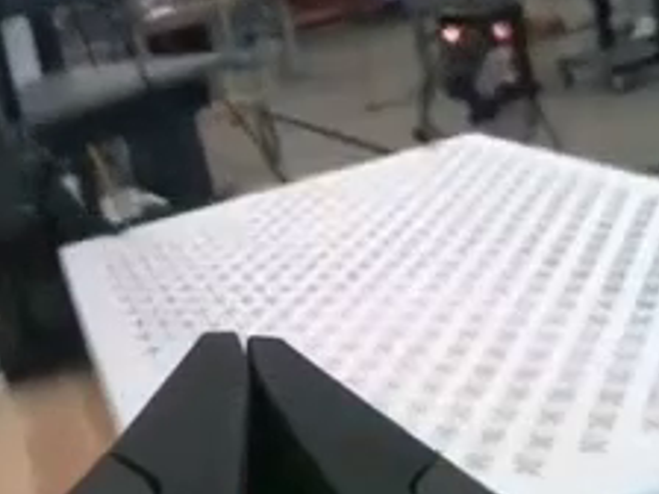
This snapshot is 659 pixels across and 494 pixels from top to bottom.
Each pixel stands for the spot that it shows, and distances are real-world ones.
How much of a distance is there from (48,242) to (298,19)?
4152mm

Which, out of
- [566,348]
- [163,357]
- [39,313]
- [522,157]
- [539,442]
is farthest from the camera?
[39,313]

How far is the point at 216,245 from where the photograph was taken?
431 mm

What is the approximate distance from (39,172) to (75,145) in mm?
427

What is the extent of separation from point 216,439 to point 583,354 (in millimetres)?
214

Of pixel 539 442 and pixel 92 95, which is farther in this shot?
pixel 92 95

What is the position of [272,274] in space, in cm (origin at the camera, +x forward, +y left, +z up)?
(38.0, 2.4, -1.1)

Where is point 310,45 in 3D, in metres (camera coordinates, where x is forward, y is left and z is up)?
(4.756, 0.107, 0.993)

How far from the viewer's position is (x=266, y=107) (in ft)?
15.717

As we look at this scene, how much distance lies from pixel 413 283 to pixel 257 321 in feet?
0.185

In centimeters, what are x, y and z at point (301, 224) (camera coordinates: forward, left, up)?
(43.6, 1.4, 1.0)

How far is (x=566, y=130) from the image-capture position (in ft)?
13.714

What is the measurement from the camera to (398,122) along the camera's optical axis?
446.5 cm

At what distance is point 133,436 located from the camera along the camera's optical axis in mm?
77

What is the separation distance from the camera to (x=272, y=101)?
4.791 meters

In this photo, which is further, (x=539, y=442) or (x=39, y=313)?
(x=39, y=313)

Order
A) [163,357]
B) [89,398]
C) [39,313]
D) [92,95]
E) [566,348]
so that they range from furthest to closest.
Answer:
[92,95] > [39,313] > [89,398] > [163,357] > [566,348]

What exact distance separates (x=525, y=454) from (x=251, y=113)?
4630mm

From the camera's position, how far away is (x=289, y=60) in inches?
186.86

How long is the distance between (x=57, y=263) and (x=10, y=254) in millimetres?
37

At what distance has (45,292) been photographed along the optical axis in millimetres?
735

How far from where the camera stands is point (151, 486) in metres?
0.068

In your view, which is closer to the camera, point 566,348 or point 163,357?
point 566,348
